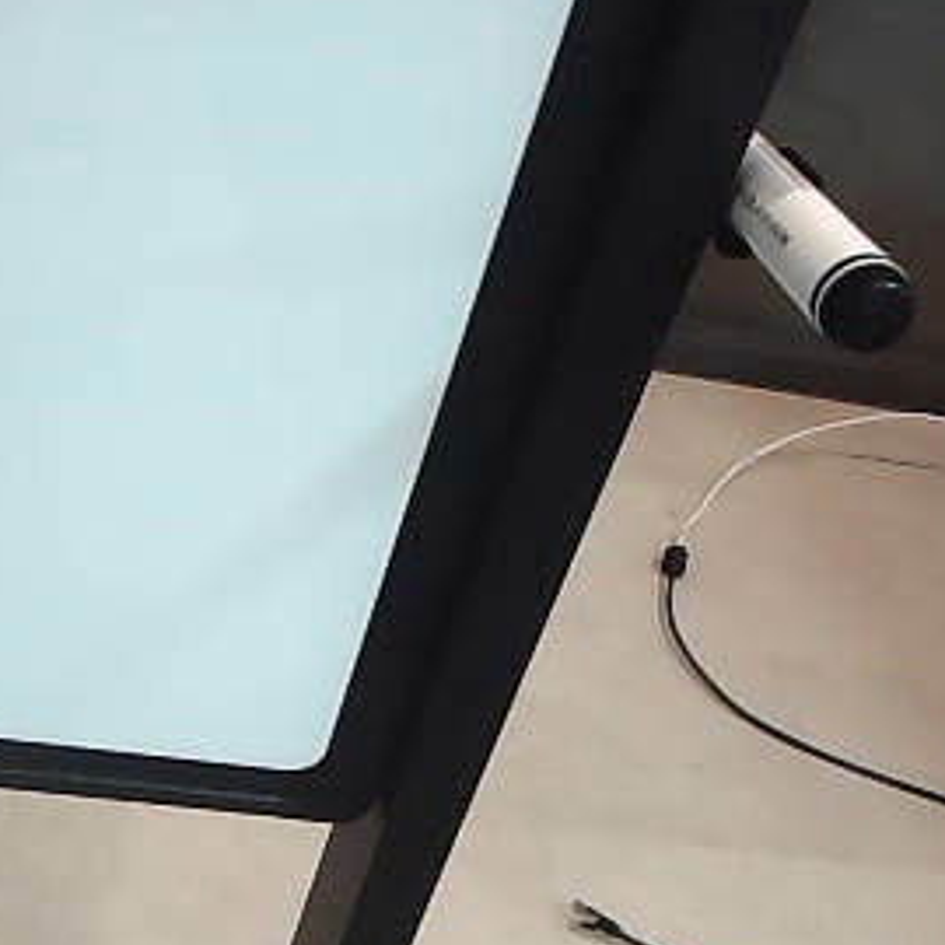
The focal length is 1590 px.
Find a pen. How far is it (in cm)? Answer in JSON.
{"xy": [817, 246], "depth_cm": 27.4}
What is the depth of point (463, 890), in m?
1.353
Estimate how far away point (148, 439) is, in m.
0.342
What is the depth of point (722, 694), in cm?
166.3
